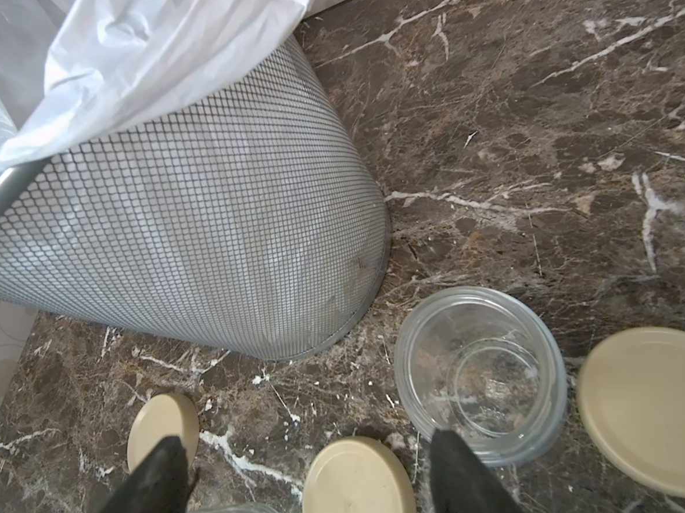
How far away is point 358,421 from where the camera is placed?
0.327 metres

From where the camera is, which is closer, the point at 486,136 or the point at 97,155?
the point at 97,155

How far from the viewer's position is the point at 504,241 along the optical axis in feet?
1.065

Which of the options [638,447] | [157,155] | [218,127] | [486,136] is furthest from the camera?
[486,136]

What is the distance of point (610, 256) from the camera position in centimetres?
28.9

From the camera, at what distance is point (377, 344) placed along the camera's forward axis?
342mm

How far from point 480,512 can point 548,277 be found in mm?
262

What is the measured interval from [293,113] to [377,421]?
22.9 centimetres

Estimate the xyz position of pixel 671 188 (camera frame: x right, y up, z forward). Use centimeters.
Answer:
(22.5, 4.5, 28.7)

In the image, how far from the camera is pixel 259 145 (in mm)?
203

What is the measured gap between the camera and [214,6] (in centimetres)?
12.5

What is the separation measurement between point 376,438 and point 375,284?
0.115 metres

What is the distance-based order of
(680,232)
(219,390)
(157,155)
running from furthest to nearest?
1. (219,390)
2. (680,232)
3. (157,155)

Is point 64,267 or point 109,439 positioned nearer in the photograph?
point 64,267

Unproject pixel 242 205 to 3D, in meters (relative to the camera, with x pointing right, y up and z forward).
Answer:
(-0.055, 0.026, 0.209)

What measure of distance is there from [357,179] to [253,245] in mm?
112

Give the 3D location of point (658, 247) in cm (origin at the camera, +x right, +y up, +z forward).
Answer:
(20.8, 0.7, 27.9)

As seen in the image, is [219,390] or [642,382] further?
[219,390]

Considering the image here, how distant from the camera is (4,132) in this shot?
9.81 inches

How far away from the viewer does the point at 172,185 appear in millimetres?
169

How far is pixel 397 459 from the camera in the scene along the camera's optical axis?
0.986 feet

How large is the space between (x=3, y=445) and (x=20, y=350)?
183mm

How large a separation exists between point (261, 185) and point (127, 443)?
1.233 ft
